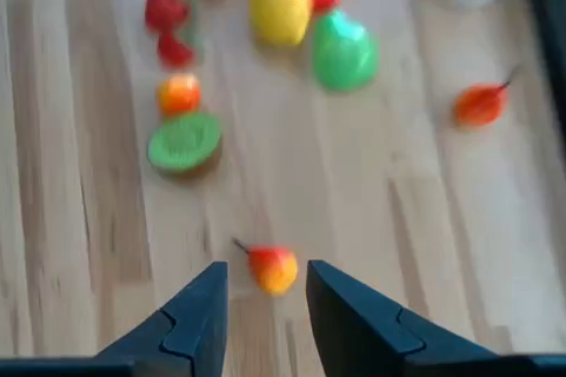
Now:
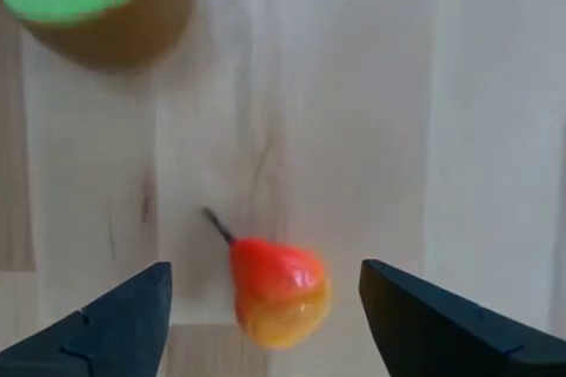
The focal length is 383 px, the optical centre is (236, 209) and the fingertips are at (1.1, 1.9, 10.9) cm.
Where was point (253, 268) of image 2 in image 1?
[260, 260]
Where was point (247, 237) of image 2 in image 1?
[255, 249]
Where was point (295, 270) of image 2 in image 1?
[280, 256]
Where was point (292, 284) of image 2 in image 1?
[280, 262]
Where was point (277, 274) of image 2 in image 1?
[272, 258]
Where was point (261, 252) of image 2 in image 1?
[263, 252]
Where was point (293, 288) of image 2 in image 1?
[280, 264]
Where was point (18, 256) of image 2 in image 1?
[144, 274]
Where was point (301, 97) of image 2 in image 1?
[270, 182]
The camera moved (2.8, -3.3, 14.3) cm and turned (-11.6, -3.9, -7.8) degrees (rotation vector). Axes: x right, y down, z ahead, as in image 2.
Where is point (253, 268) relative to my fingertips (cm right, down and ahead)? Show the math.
In image 1: (260, 260)
Lens distortion: small
Corrected for the turn = (260, 260) rotated by (11.6, 3.9, 7.8) degrees = (284, 187)
Disparity in y = 187 − 268 = -81 px
Pixels from centre = 187 − 209 = -22 px
Depth = (focal length × move down − pixels from centre × move ahead) ÷ disparity = (383 × (-3.3) − (-22) × 14.3) ÷ (-81) = (-1263.9 − (-314.6)) ÷ (-81) = -949.3 ÷ (-81) = 11.7 cm
Right of the camera = (x − centre x) × depth ÷ focal length = (253 − 236) × 11.7 ÷ 383 = 0.5 cm
Down from the camera = (y − centre y) × depth ÷ focal length = (268 − 209) × 11.7 ÷ 383 = 1.8 cm
Offset = (right, down, depth) − fingertips = (0.5, 1.8, 11.7) − (1.1, 1.9, 10.9) = (-0.6, -0.1, 0.8) cm
Would closing now pinch that exact spot? maybe
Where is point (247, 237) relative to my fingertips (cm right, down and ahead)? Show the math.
In image 1: (255, 249)
Lens distortion: small
Corrected for the turn = (255, 249) rotated by (11.6, 3.9, 7.8) degrees = (281, 175)
Disparity in y = 175 − 237 = -62 px
Pixels from centre = 175 − 209 = -34 px
Depth = (focal length × move down − pixels from centre × move ahead) ÷ disparity = (383 × (-3.3) − (-34) × 14.3) ÷ (-62) = (-1263.9 − (-486.2)) ÷ (-62) = -777.7 ÷ (-62) = 12.5 cm
Right of the camera = (x − centre x) × depth ÷ focal length = (247 − 236) × 12.5 ÷ 383 = 0.4 cm
Down from the camera = (y − centre y) × depth ÷ focal length = (237 − 209) × 12.5 ÷ 383 = 0.9 cm
Offset = (right, down, depth) − fingertips = (0.4, 0.9, 12.5) − (1.1, 1.9, 10.9) = (-0.7, -1.0, 1.6) cm
Would closing now pinch that exact spot? no
